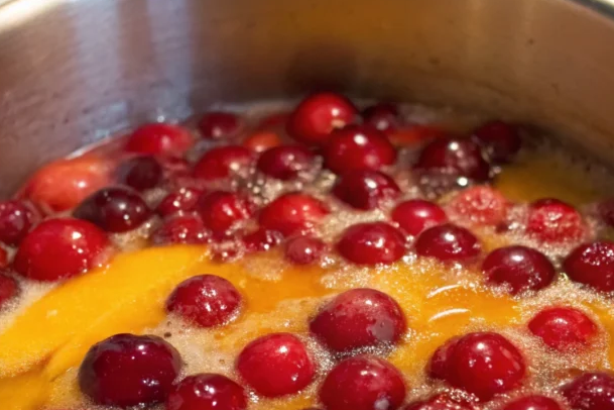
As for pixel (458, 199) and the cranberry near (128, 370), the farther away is pixel (458, 199).
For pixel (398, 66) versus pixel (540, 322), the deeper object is pixel (398, 66).
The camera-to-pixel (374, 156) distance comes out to 0.325 m.
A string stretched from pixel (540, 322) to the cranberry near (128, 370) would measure 0.076 m.
